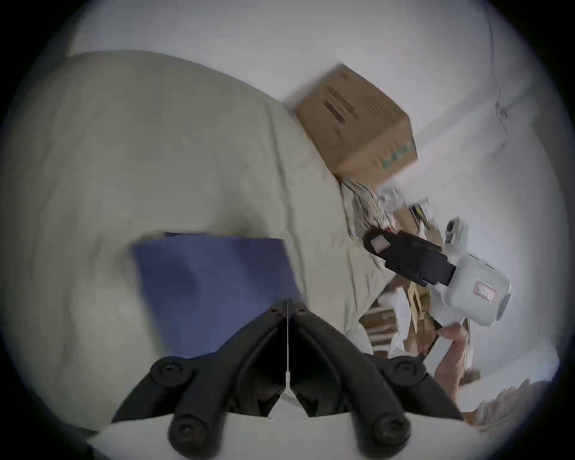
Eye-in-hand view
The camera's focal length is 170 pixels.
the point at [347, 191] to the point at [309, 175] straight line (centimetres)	30.1
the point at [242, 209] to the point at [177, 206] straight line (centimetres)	12.1
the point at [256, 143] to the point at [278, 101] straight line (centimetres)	68.7
